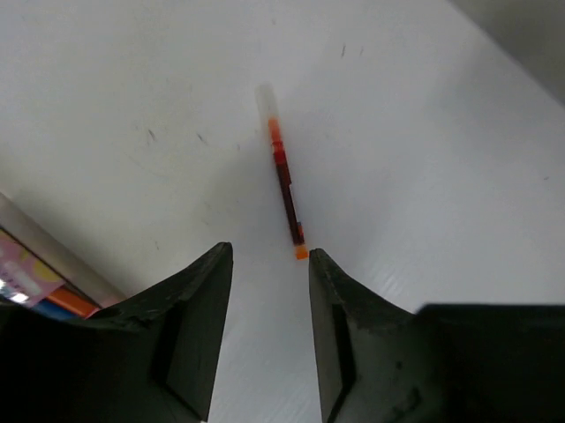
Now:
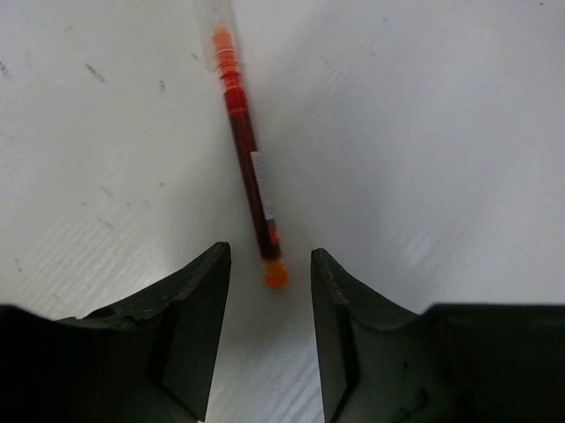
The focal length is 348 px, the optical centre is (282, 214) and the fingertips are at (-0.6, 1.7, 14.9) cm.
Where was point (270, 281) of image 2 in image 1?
[299, 256]
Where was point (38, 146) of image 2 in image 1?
[170, 179]
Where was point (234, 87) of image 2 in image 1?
[279, 149]
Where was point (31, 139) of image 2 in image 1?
[166, 175]
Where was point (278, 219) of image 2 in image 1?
[304, 222]
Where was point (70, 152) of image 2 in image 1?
[187, 182]
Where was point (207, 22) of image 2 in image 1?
[264, 114]
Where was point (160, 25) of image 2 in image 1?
[239, 115]
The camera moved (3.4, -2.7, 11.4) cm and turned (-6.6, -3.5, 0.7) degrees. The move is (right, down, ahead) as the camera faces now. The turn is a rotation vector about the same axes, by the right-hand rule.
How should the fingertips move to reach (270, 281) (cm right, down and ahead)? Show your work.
Same point in image 1: (299, 256)
Lens distortion: small
With the camera's turn undone = (299, 256) rotated by (6.6, 3.5, -0.7) degrees = (320, 215)
Parallax in y = 215 - 281 = -66 px
Pixels from centre = 215 - 214 = 1 px
Depth = (focal length * move down - pixels from centre * move ahead) / parallax = (348 * (-2.7) - 1 * 11.4) / (-66) = (-939.6 - 11.4) / (-66) = -951 / (-66) = 14.4 cm
Right of the camera = (x - centre x) * depth / focal length = (270 - 282) * 14.4 / 348 = -0.5 cm
Down from the camera = (y - centre y) * depth / focal length = (281 - 214) * 14.4 / 348 = 2.8 cm
Offset = (right, down, depth) - fingertips = (-0.5, 2.8, 14.4) - (-0.6, 1.7, 14.9) = (0.1, 1.1, -0.5) cm
Would closing now pinch that exact spot? yes
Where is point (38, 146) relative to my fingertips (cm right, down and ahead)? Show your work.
Same point in image 1: (170, 179)
Lens distortion: small
With the camera's turn undone = (170, 179) rotated by (6.6, 3.5, -0.7) degrees = (191, 140)
Parallax in x = 191 - 38 = 153 px
Pixels from centre = 191 - 282 = -91 px
Depth = (focal length * move right - pixels from centre * move ahead) / parallax = (348 * 3.4 - (-91) * 11.4) / 153 = (1183.2 - (-1037.4)) / 153 = 2220.6 / 153 = 14.5 cm
Right of the camera = (x - centre x) * depth / focal length = (38 - 282) * 14.5 / 348 = -10.2 cm
Down from the camera = (y - centre y) * depth / focal length = (146 - 214) * 14.5 / 348 = -2.8 cm
Offset = (right, down, depth) - fingertips = (-10.2, -2.8, 14.5) - (-0.6, 1.7, 14.9) = (-9.6, -4.5, -0.4) cm
Would closing now pinch that exact spot? no
